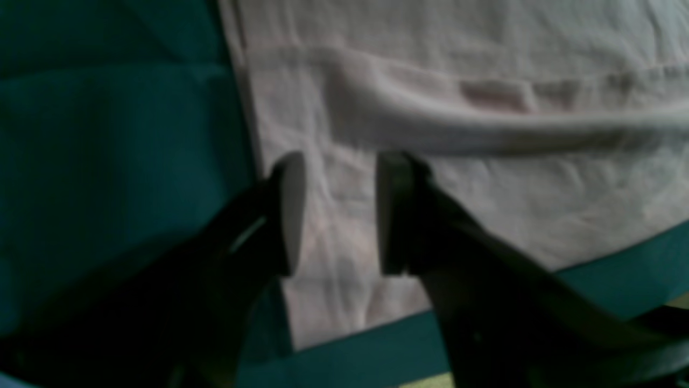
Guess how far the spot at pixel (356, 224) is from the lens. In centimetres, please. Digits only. 14.8
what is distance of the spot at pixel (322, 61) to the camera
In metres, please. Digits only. 0.150
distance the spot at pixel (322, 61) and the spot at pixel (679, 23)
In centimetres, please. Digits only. 25.1
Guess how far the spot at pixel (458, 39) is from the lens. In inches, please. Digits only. 6.5
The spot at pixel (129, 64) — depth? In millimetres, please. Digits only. 134
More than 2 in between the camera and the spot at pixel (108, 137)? yes
